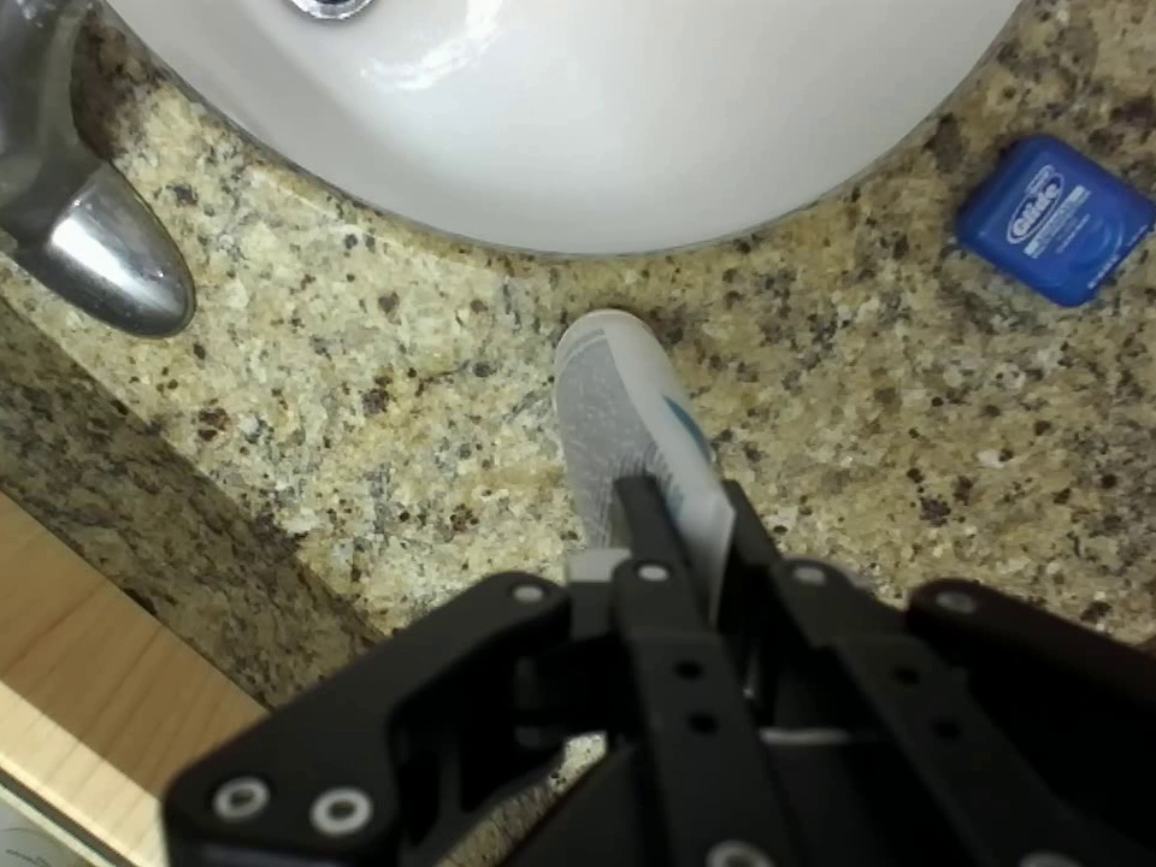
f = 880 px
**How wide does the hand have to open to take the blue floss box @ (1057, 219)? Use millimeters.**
50 millimeters

